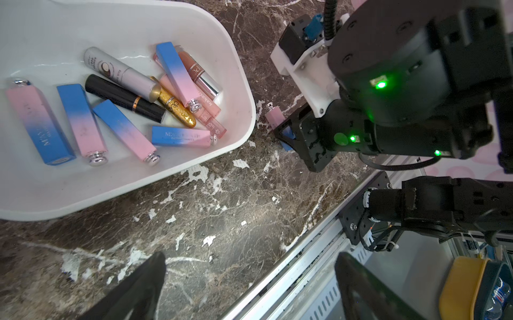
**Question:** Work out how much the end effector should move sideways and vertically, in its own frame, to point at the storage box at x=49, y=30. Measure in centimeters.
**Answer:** You'd move 18.5cm left and 11.3cm up.

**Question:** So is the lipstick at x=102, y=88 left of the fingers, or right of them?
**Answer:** Left.

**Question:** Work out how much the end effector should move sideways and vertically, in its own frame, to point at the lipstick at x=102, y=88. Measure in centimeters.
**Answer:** Shift 16.0cm left and 6.5cm up.

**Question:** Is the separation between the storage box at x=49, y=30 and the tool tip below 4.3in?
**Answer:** nope

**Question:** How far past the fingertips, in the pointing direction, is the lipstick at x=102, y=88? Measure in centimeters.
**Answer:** 14.3cm ahead.

